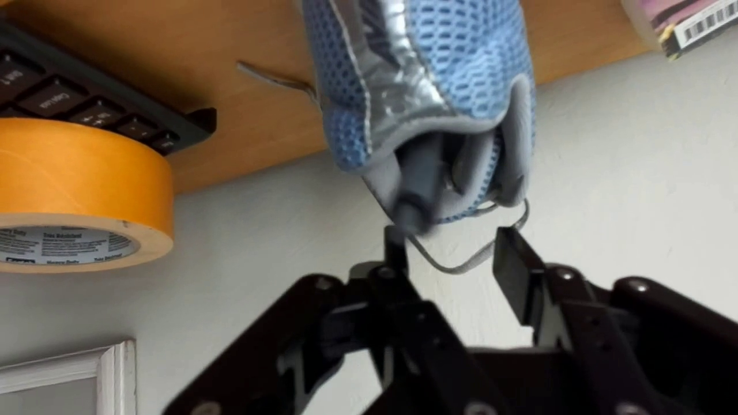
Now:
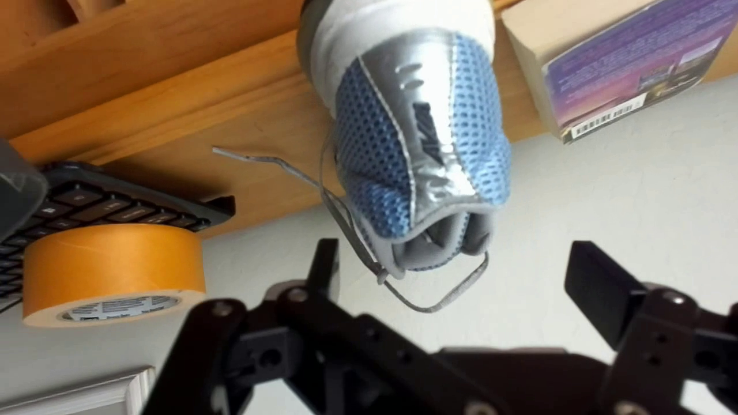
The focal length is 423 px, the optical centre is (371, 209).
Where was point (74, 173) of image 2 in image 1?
out of view
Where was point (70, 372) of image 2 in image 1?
[45, 340]
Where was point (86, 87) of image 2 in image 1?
out of view
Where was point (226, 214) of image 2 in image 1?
[201, 129]
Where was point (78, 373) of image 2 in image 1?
[53, 341]
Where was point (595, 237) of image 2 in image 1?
[710, 200]
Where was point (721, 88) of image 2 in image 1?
out of view
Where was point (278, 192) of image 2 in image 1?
[280, 116]
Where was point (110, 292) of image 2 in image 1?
[15, 209]
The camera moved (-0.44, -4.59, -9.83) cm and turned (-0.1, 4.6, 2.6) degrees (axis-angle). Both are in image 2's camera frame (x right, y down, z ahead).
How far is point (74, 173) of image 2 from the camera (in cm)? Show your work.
Same point in image 1: out of view, so can't triangulate
Depth ≈ 22.7 cm
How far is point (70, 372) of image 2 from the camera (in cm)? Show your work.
Same point in image 1: (45, 340)
Lens distortion: small
Corrected for the turn = (45, 340) rotated by (0.1, -4.6, -2.6) degrees = (-6, 365)
Disparity in x = -6 - 70 = -76 px
Pixels from centre = -6 - 371 = -377 px
Depth = (focal length * move right - pixels from centre * move ahead) / disparity = (423 * (-0.44) - (-377) * (-9.83)) / (-76) = (-186.12 - 3705.91) / (-76) = -3892.03 / (-76) = 51.2 cm
